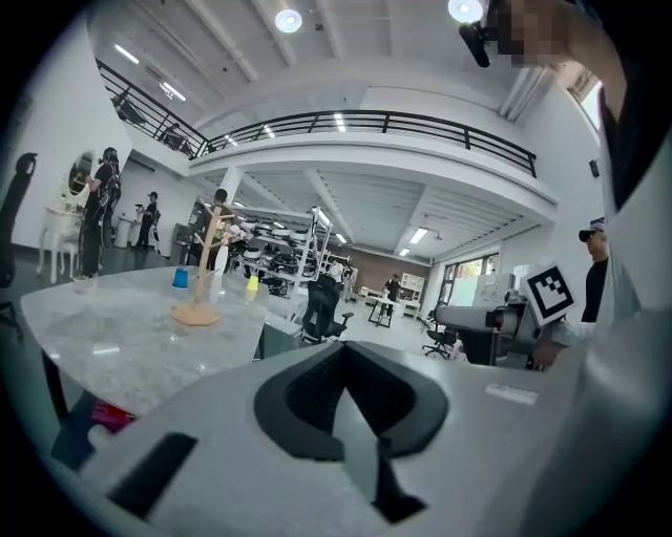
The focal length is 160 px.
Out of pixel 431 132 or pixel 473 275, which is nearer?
pixel 431 132

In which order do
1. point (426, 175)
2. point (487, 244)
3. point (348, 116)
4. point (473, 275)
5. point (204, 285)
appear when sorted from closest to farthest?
point (204, 285) < point (426, 175) < point (348, 116) < point (487, 244) < point (473, 275)

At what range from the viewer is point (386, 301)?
4098 mm

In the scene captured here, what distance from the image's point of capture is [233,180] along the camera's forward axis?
8.333 ft

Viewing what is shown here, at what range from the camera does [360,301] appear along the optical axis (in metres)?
5.675

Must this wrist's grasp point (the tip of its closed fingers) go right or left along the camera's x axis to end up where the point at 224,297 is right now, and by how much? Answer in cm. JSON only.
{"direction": "left", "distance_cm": 53.7}

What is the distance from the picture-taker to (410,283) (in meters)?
5.418

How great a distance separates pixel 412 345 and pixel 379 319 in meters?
1.311

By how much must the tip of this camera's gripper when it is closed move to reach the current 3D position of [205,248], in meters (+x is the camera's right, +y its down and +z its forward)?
(-0.412, -0.099, 0.273)

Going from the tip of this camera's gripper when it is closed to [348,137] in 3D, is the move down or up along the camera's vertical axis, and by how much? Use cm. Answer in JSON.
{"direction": "up", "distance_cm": 175.8}

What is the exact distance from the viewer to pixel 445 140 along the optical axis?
180.7 cm

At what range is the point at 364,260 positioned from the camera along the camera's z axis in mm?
5838

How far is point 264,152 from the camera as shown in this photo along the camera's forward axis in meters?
2.294

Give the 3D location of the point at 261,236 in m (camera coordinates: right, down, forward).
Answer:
(-1.186, -0.400, 2.194)

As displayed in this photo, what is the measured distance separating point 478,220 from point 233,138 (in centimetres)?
608.9

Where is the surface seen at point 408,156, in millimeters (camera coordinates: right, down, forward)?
(845, -1345, 1689)

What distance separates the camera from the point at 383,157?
5.806 ft

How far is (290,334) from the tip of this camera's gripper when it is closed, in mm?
2244

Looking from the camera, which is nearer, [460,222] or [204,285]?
[204,285]

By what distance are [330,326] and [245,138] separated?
14.595 feet

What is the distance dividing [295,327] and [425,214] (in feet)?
11.076

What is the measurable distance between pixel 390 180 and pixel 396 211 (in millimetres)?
1135

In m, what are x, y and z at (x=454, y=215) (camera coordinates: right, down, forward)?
(2.271, -0.968, 2.746)

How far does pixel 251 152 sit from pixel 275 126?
35.24 inches

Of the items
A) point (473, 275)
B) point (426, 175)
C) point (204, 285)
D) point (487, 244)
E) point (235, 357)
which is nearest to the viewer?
point (235, 357)

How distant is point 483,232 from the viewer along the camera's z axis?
2.854 meters

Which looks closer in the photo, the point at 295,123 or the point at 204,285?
the point at 204,285
